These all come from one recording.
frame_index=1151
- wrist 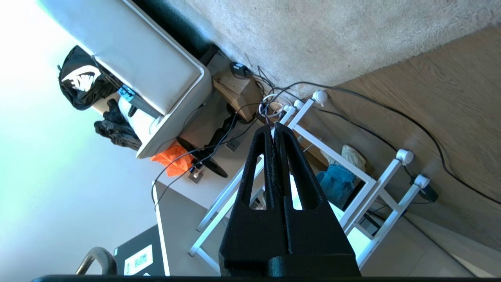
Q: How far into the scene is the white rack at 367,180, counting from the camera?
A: The white rack at 367,180 sits about 83.4 cm away.
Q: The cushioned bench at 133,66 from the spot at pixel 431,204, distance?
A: Close to 148.6 cm.
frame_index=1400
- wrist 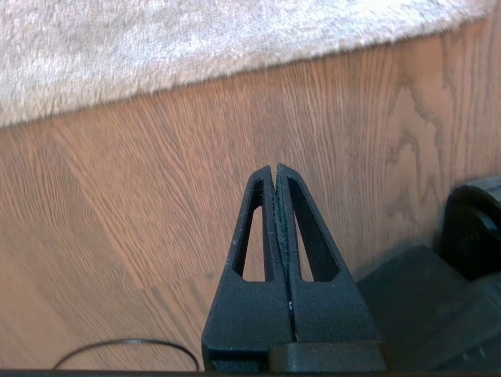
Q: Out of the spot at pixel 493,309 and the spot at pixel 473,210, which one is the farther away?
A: Looks like the spot at pixel 473,210.
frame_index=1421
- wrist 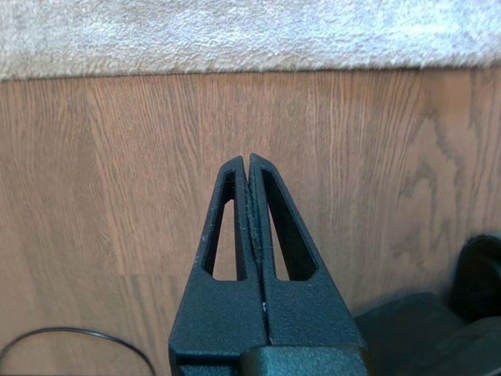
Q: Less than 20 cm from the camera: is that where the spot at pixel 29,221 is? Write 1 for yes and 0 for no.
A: 0
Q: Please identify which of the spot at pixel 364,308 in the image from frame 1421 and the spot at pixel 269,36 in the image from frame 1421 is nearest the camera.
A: Should be the spot at pixel 269,36 in the image from frame 1421.
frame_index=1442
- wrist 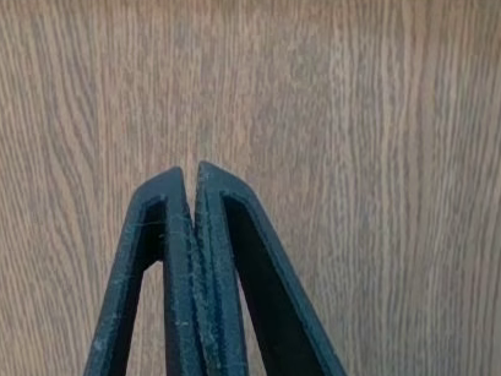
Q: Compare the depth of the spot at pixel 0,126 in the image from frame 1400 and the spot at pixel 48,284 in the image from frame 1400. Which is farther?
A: The spot at pixel 48,284 in the image from frame 1400 is further away.
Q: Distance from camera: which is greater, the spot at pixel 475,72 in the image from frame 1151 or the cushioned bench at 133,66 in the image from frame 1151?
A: It would be the cushioned bench at 133,66 in the image from frame 1151.
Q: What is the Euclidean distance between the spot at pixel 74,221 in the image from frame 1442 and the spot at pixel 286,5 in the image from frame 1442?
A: 16.8 cm
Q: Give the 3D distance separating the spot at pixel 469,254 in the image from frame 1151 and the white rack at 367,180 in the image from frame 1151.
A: Approximately 106.8 cm.
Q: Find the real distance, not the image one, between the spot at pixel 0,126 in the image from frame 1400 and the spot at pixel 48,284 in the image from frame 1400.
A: I'd say 24.2 cm.
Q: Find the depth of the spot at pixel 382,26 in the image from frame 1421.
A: About 38.8 cm from the camera.
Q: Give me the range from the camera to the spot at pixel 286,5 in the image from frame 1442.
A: The spot at pixel 286,5 in the image from frame 1442 sits about 42.7 cm away.
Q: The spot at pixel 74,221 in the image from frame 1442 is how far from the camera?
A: About 45.8 cm from the camera.
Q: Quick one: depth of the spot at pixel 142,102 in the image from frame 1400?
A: Roughly 36.2 cm.
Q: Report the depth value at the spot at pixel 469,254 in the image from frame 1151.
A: 136.6 cm, roughly.
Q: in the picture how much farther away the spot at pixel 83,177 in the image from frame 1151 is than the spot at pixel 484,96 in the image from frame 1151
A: It's 133.0 cm farther away.
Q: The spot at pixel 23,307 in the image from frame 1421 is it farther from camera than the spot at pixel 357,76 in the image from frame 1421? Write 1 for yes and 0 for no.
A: 1
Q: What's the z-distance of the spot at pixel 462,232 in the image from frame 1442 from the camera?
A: I'd estimate 48.8 cm.
